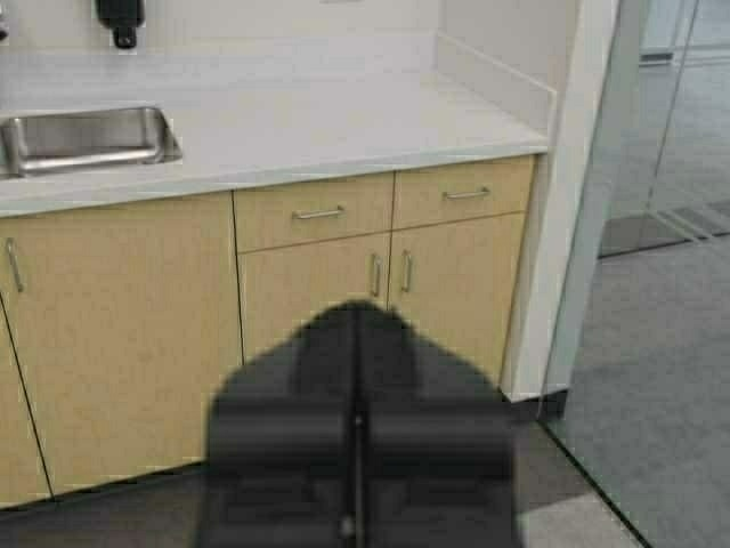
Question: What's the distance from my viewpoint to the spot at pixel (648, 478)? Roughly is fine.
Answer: approx. 6 ft

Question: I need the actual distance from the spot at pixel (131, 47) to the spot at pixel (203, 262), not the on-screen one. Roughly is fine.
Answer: approx. 2 ft

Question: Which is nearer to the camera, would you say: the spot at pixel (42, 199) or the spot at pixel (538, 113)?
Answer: the spot at pixel (42, 199)

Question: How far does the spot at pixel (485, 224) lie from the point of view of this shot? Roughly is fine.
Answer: approx. 5 ft

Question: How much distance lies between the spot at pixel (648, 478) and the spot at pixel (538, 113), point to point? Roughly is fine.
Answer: approx. 3 ft

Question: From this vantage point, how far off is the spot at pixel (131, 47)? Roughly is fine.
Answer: approx. 5 ft

